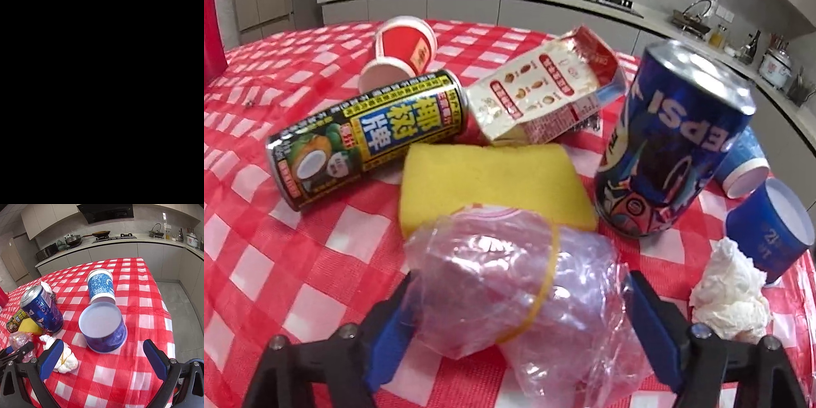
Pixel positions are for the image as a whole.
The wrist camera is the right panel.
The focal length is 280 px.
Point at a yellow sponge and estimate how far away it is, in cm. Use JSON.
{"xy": [490, 179], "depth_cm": 15.1}
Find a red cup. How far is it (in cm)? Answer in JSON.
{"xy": [404, 47], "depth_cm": 20.4}
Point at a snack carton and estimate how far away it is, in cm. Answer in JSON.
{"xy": [544, 93], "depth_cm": 17.6}
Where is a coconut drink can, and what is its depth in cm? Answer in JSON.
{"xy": [367, 134], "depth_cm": 14.3}
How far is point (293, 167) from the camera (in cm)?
11.8
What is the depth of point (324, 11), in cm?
126.7
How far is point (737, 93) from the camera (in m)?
0.09
